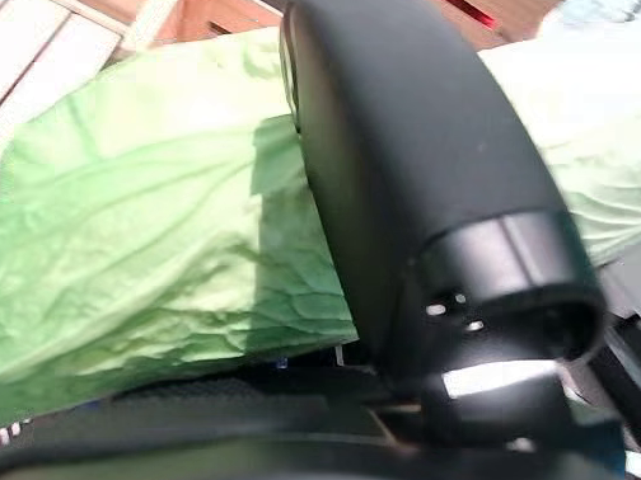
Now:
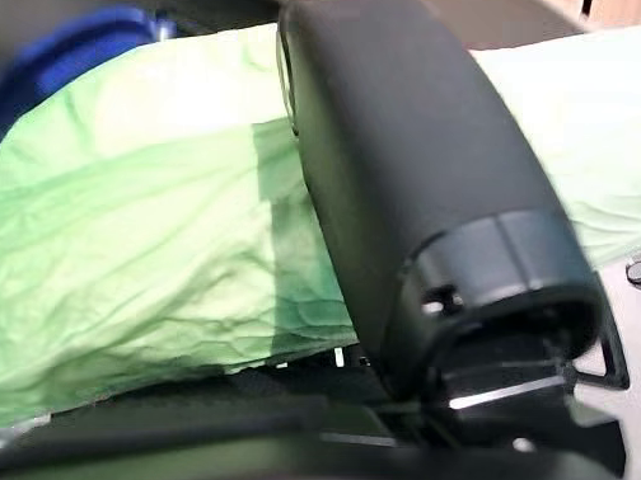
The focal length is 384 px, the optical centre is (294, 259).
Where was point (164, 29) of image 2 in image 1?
hidden
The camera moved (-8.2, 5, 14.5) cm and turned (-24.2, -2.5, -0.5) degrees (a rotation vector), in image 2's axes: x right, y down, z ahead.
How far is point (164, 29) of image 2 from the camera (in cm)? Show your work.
In image 1: hidden, so can't triangulate
Depth by eye ≈ 29.0 cm
